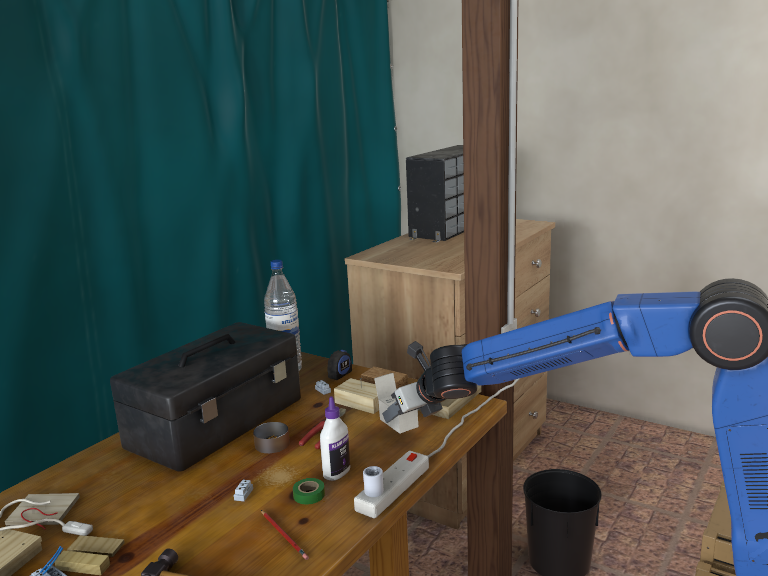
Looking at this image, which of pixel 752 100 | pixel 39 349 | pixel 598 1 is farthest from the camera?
pixel 598 1

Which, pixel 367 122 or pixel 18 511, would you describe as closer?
pixel 18 511

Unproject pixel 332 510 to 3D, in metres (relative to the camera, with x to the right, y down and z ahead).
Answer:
(-0.098, 0.424, 1.327)

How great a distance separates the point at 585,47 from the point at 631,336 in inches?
80.59

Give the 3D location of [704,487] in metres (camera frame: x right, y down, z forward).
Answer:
(1.212, 0.754, 2.634)

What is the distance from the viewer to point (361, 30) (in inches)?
123.69

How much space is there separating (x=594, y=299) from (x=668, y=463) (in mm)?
752

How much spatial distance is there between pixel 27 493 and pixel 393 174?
2.375 meters

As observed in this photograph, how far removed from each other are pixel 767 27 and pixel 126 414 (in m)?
2.454

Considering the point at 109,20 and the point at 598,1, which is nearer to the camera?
the point at 109,20

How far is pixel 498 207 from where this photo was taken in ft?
5.515

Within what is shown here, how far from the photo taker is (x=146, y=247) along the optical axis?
2.363m

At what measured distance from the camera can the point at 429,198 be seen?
2543 mm

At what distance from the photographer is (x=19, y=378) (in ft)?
6.644

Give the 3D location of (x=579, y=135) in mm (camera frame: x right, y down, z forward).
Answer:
(827, -645, 2944)

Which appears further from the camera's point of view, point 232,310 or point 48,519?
point 232,310

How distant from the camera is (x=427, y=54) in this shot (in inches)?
127.37

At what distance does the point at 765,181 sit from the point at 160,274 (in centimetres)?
223.8

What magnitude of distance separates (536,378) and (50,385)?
1.805 m

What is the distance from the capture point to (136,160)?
2285 mm

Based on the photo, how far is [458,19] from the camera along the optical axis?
3.103 metres

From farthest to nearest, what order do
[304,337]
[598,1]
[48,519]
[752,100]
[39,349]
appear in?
[304,337] > [598,1] > [752,100] > [39,349] > [48,519]

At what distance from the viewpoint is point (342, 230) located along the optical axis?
3.252 meters
